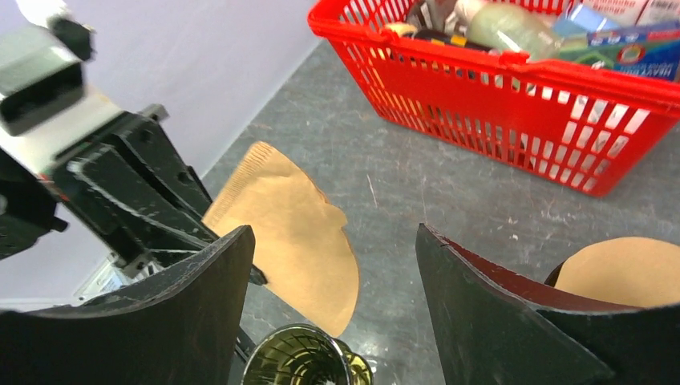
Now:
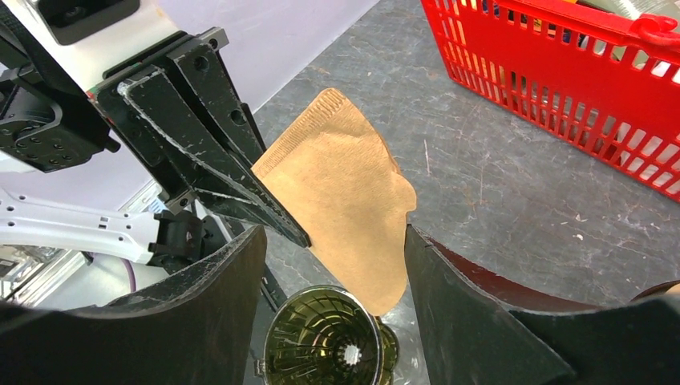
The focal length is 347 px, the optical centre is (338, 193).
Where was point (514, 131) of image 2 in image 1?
[443, 154]
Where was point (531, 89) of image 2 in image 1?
[446, 116]
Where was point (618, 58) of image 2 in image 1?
[499, 84]
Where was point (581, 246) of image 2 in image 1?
[518, 245]
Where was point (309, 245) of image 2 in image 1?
[266, 281]
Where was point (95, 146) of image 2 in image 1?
[41, 228]
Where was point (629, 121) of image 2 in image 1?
[525, 131]
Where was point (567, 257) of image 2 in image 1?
[508, 257]
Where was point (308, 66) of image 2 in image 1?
[250, 125]
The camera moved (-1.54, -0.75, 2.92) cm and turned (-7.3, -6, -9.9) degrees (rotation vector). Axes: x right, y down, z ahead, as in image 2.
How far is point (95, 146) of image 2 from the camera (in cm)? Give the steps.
Match in image 1: (41, 228)
Lens distortion: small
Corrected for the turn = (41, 228) rotated by (7.3, 6, 9.9) degrees = (100, 138)
Disparity in y = 138 - 146 = -8 px, too small to triangulate
Depth by eye ~ 26.1 cm
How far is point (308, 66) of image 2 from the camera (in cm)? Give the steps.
Match in image 1: (250, 125)
Lens distortion: small
Corrected for the turn = (250, 125) rotated by (7.3, 6, 9.9) degrees = (302, 68)
Disparity in x = 302 - 308 = -6 px, too small to triangulate
Depth by eye ~ 75.8 cm
